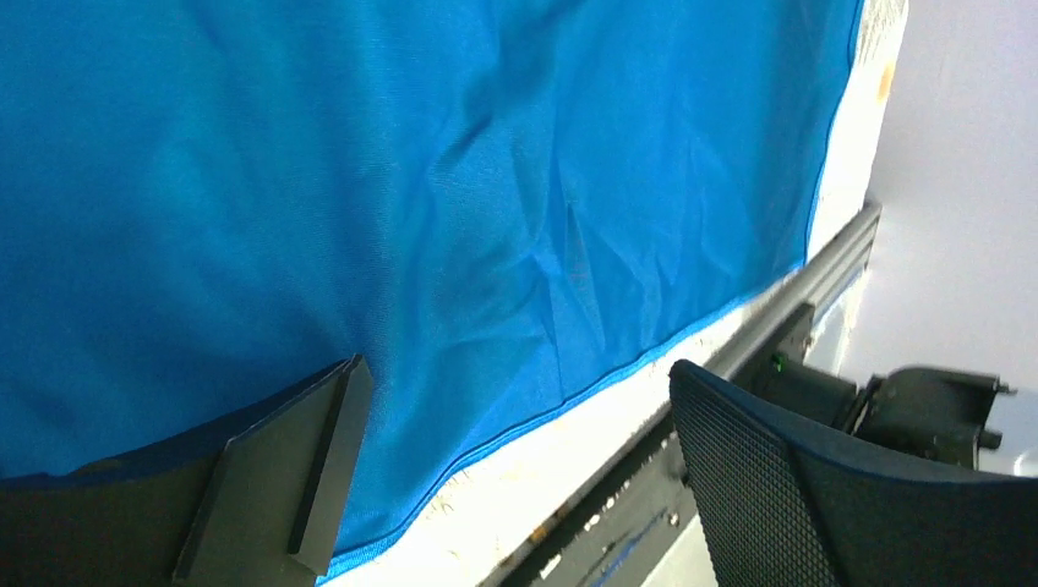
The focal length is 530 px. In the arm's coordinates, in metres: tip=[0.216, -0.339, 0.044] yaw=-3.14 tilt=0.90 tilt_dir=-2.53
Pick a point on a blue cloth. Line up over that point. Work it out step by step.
Blue cloth: pixel (474, 190)
Going straight down, the gripper lands at: (438, 327)
Error right in the picture ~ 0.016 m
Error up in the picture ~ 0.042 m
Picture right, in the arm's axes = (cos(yaw), sin(yaw)) = (cos(-3.14), sin(-3.14)) = (-1.000, -0.002)
Picture up, in the arm's axes = (-sin(yaw), cos(yaw)) = (0.002, -1.000)
Move = error right * picture right + error up * picture up = 0.016 * (-1.000, -0.002) + 0.042 * (0.002, -1.000) = (-0.016, -0.042) m
New position = tip + move = (0.216, -0.339) + (-0.016, -0.042) = (0.200, -0.381) m
Distance to move = sqrt((-0.016)**2 + (-0.042)**2) = 0.045 m
Lined up before the move (within 0.02 m)? 0.045 >= 0.02, so no
